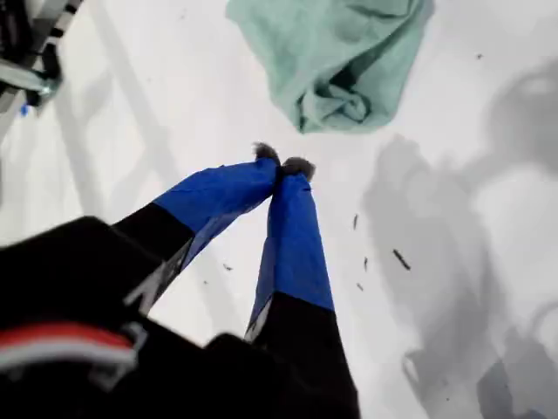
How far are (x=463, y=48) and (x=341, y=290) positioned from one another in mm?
172

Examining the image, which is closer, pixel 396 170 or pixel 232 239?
pixel 396 170

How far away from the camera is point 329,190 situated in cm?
31.5

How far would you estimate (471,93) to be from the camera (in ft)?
0.82

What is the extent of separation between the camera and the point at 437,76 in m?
0.27

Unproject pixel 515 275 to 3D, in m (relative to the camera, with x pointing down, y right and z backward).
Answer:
(0.035, 0.128, -0.231)

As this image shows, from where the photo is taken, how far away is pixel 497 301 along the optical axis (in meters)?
0.24

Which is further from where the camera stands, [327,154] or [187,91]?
[187,91]

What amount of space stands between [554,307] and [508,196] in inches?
2.39

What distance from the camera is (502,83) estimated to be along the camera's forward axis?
0.24 m

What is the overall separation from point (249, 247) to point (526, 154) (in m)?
0.22

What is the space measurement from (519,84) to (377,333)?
171 millimetres

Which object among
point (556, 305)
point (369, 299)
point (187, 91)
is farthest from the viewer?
point (187, 91)

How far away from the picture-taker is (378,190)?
0.942 ft

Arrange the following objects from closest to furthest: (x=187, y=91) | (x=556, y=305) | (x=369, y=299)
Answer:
(x=556, y=305), (x=369, y=299), (x=187, y=91)

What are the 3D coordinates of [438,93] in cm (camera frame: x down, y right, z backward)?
(-7.1, 9.9, -26.4)

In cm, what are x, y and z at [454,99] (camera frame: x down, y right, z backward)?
(-6.6, 10.6, -25.7)

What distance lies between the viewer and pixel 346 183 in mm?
306

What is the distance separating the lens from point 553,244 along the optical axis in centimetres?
22.0

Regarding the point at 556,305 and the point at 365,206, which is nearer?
the point at 556,305

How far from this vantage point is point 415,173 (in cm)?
27.1

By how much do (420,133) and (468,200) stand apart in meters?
0.05

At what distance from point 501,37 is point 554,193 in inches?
3.68
